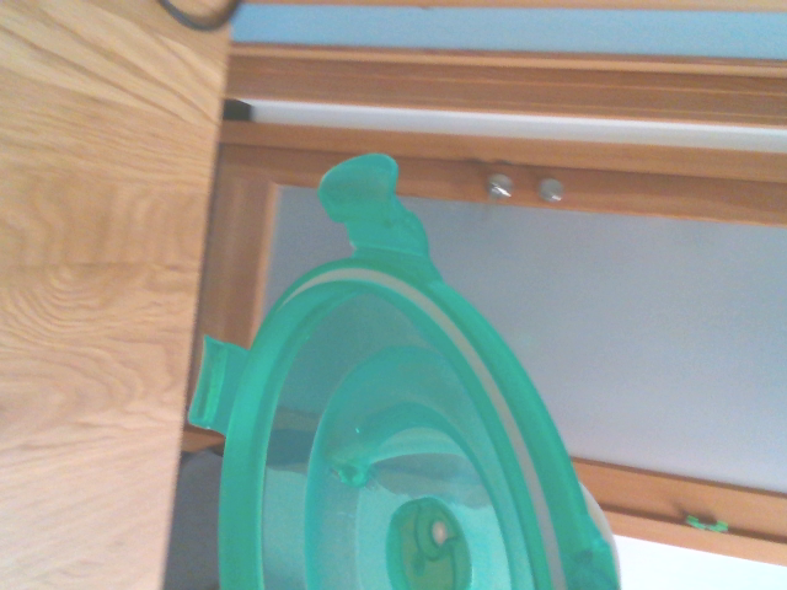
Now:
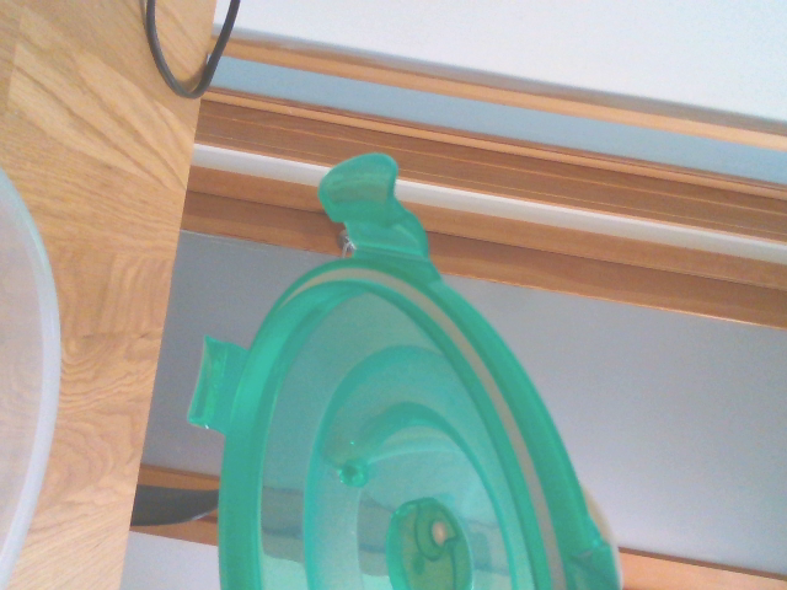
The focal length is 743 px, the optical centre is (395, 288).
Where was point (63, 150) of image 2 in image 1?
[26, 79]
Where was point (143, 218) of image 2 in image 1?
[153, 151]
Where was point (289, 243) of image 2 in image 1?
[434, 196]
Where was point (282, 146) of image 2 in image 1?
[424, 97]
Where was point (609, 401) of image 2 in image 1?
out of view
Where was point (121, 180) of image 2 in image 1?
[114, 111]
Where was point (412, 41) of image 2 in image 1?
out of view
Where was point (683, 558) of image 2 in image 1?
out of view
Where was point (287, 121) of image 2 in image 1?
[429, 70]
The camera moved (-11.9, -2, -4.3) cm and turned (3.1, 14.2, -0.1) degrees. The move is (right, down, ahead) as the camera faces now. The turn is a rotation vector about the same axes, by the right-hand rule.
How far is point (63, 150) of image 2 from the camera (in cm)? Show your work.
Same point in image 1: (26, 79)
Lens distortion: small
Corrected for the turn = (26, 79) rotated by (-3.1, -14.2, 0.1) degrees = (-233, 88)
Disparity in x = -233 − 63 = -296 px
Pixels from centre = -233 − 395 = -628 px
Depth = (focal length × move right − pixels from centre × move ahead) / disparity = (743 × (-11.9) − (-628) × (-4.3)) / (-296) = (-8841.7 − 2700.4) / (-296) = -11542.1 / (-296) = 39.0 cm
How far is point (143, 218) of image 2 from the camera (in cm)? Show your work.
Same point in image 1: (153, 151)
Lens distortion: small
Corrected for the turn = (153, 151) rotated by (-3.1, -14.2, 0.1) degrees = (-70, 178)
Disparity in x = -70 − 143 = -213 px
Pixels from centre = -70 − 395 = -465 px
Depth = (focal length × move right − pixels from centre × move ahead) / disparity = (743 × (-11.9) − (-465) × (-4.3)) / (-213) = (-8841.7 − 1999.5) / (-213) = -10841.2 / (-213) = 50.9 cm
